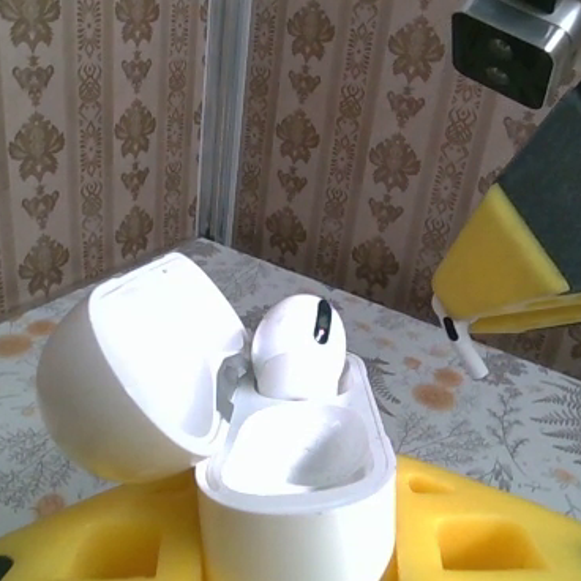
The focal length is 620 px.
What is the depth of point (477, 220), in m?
0.171
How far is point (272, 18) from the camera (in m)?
0.789
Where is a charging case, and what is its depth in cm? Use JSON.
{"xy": [291, 512], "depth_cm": 5.5}
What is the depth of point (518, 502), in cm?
7.2
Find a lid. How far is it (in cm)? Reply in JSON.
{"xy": [133, 370], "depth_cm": 5.9}
